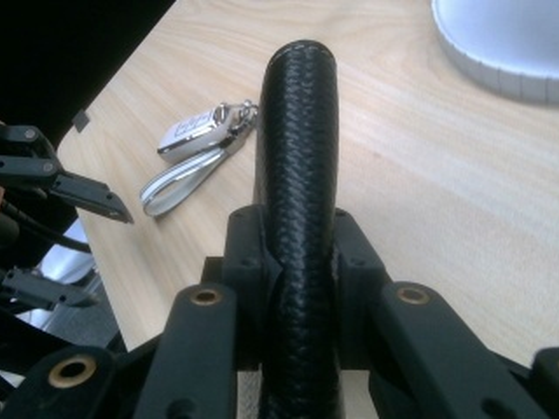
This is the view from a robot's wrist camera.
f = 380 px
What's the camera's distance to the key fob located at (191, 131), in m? approx. 0.267 meters
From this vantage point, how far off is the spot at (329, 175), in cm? approx. 8.9 centimeters
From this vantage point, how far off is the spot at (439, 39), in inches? approx. 8.4 inches
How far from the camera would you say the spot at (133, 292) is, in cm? approx. 25.9 centimeters
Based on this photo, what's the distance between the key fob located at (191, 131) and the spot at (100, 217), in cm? approx. 13.1 centimeters
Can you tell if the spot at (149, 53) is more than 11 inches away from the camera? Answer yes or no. yes
